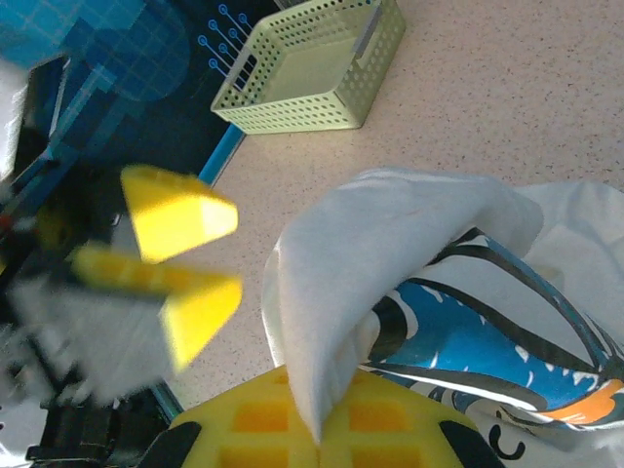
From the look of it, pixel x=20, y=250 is 5.8 inches from the camera.
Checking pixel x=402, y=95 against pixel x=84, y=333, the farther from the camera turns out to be pixel x=402, y=95.
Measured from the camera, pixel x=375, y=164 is 19.2 inches away.
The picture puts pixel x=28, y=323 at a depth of 5.0 inches.
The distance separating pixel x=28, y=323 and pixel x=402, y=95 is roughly 19.5 inches.
